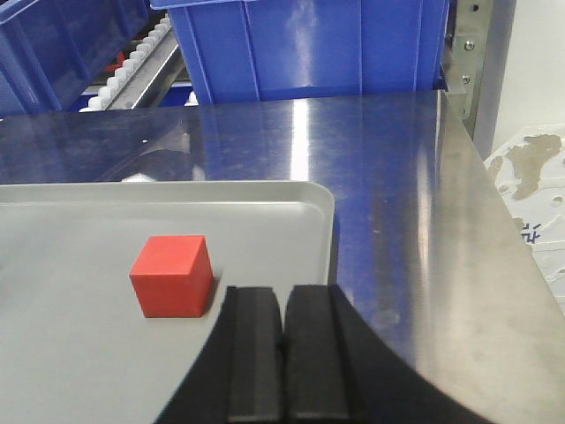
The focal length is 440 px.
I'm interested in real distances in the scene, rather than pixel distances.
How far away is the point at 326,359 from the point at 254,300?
0.024m

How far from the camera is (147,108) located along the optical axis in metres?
0.606

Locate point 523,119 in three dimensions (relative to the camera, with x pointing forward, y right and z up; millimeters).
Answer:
(798, 433, 138)

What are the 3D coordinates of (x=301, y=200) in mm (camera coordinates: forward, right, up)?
(353, 15, -4)

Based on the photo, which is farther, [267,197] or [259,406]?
[267,197]

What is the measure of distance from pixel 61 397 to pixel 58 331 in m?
0.049

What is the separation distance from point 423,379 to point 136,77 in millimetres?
725

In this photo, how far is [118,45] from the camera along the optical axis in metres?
0.904

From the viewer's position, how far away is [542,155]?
80.4cm

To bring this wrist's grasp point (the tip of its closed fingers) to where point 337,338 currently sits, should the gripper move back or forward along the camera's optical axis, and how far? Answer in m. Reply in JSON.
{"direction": "back", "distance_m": 0.028}

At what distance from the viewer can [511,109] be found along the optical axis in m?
0.792

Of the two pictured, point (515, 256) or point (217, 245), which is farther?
point (217, 245)

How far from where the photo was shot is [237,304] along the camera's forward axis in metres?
0.101

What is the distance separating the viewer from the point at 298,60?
0.555 meters

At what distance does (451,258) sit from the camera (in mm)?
289

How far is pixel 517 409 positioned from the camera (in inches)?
7.94

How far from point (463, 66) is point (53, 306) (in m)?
0.626

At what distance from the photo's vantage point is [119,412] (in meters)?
0.217

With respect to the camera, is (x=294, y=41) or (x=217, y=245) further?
(x=294, y=41)

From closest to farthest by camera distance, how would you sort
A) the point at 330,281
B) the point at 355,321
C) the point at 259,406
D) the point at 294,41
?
the point at 259,406 < the point at 355,321 < the point at 330,281 < the point at 294,41

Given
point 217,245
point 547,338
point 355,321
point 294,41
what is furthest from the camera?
point 294,41

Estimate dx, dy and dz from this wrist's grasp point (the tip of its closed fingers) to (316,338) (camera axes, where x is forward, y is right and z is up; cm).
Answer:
(-2.9, 0.7, 0.0)

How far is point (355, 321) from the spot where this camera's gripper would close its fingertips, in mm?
29

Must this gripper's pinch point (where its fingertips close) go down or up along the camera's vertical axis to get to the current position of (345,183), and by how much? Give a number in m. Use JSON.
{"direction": "up", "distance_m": 0.041}

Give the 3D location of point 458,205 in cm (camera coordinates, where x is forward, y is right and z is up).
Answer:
(33.8, 13.5, -0.7)

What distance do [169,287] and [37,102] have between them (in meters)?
0.518

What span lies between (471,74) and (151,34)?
65.3 cm
